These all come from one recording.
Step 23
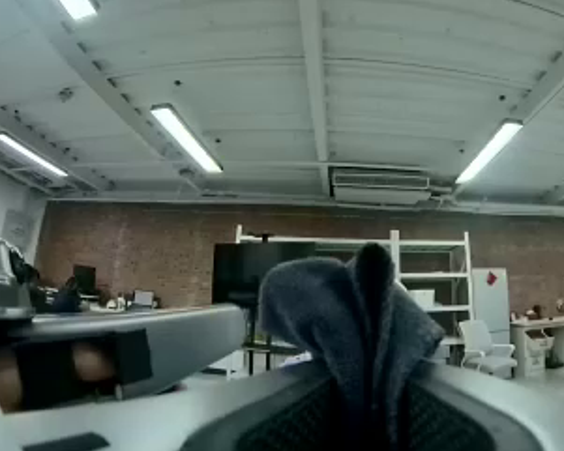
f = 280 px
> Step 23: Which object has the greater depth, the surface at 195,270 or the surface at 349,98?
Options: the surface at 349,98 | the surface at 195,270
the surface at 195,270
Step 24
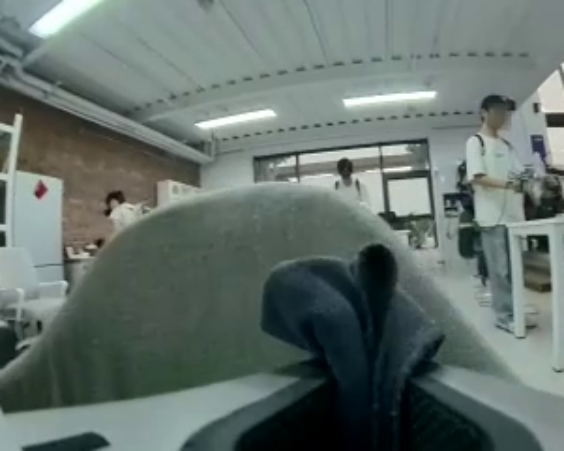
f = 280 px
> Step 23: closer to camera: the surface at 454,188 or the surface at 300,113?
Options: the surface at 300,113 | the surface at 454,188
the surface at 300,113
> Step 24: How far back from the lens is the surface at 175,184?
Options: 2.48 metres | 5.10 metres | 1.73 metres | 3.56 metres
5.10 metres
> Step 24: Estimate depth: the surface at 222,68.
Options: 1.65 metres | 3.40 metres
3.40 metres
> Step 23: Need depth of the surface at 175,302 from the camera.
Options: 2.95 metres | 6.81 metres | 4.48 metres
4.48 metres
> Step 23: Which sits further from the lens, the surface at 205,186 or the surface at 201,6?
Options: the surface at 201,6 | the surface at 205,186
the surface at 205,186
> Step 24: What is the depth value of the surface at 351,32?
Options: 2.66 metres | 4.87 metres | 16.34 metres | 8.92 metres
2.66 metres
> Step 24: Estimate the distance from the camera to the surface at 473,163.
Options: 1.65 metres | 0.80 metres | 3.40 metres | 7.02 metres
1.65 metres
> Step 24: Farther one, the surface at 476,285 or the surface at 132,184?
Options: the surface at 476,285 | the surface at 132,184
the surface at 132,184
